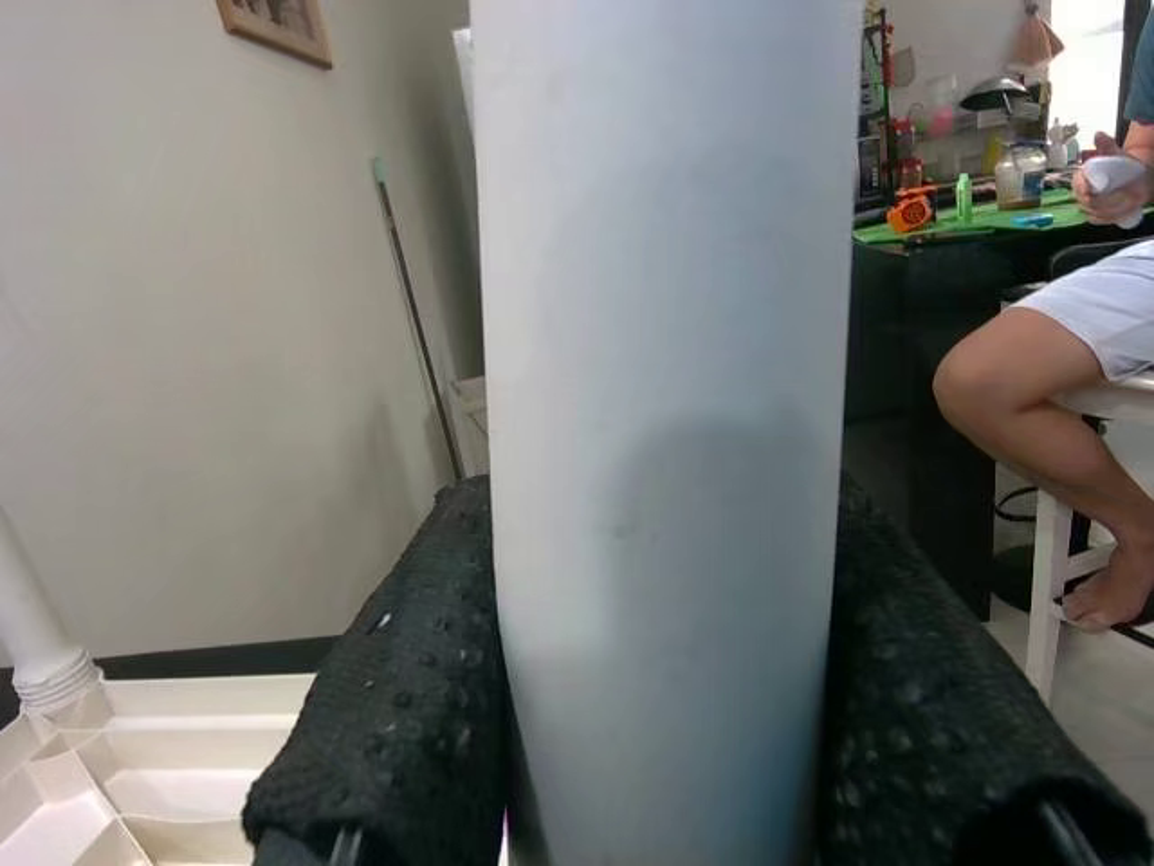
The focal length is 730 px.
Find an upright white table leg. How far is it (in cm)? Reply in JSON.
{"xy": [657, 361], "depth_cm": 5.5}
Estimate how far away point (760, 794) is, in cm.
6.1
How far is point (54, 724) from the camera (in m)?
0.559
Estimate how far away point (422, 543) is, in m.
0.074
